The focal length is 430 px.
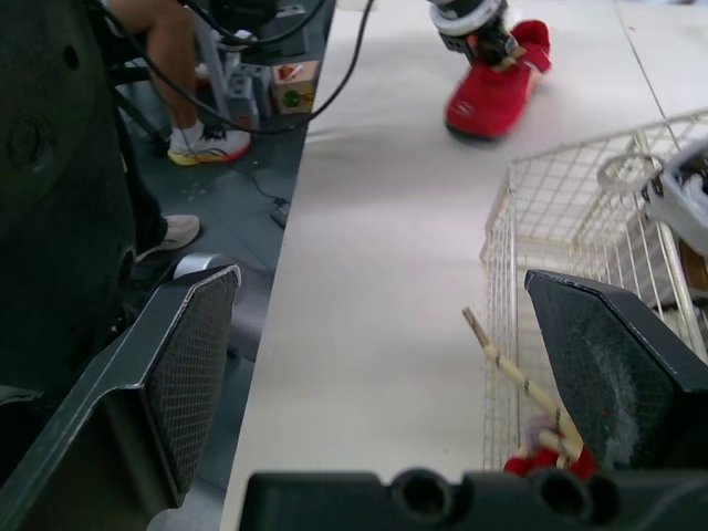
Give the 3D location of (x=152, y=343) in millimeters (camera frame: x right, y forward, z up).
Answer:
(-30, 64, -12)

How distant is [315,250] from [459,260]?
118 millimetres

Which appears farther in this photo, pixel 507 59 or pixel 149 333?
pixel 507 59

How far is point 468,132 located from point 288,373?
0.283 m

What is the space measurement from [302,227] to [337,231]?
1.26 inches

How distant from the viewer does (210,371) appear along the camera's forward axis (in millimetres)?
83

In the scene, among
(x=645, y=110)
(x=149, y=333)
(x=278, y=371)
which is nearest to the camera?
(x=149, y=333)

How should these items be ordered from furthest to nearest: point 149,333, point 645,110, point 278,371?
point 645,110
point 278,371
point 149,333

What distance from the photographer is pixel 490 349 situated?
0.287 meters

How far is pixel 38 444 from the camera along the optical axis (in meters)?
0.052

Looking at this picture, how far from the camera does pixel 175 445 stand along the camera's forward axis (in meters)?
0.067

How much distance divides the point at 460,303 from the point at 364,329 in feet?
0.244

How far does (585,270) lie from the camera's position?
1.082ft

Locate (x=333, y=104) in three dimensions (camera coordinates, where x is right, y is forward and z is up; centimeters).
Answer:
(-2.2, 46.5, 17.5)

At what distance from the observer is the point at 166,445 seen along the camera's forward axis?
0.064 m

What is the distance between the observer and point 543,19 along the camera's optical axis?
54.7cm

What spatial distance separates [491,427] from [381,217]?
0.626 feet

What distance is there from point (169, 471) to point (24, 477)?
21mm

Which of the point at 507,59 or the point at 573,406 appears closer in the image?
the point at 573,406

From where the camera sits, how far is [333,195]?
395 mm

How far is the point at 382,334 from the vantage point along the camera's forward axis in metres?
0.314

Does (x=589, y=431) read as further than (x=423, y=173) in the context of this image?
No

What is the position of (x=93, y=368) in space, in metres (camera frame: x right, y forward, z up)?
(-0.038, 0.062, -0.015)
